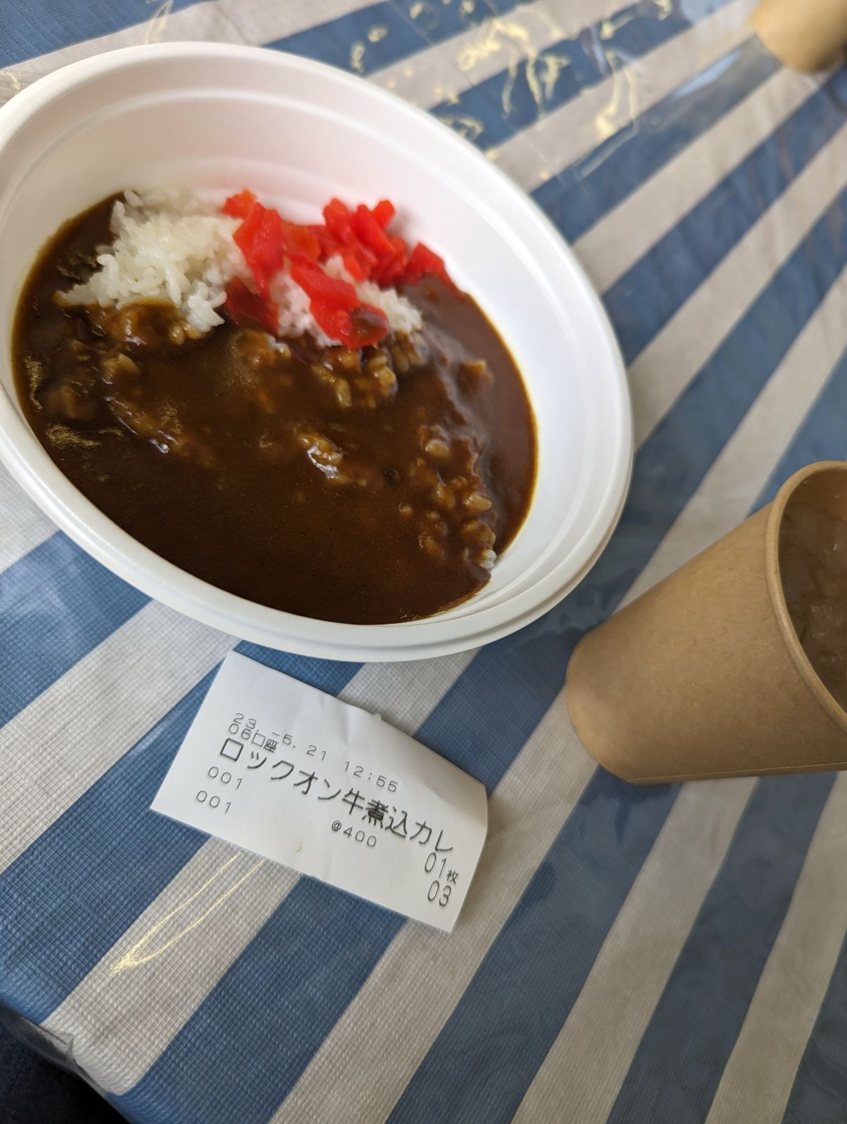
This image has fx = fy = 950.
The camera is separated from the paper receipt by 20.0 cm.
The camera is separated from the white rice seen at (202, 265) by 24.1 cm.
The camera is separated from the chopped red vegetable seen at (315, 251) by 25.6 cm.
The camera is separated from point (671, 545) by 27.5 cm.
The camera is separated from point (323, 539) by 22.1 cm.
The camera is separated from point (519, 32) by 33.0 cm.
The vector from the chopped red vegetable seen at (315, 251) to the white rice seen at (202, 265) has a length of 3.2 cm.
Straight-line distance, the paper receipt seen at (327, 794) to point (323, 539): 5.8 cm.
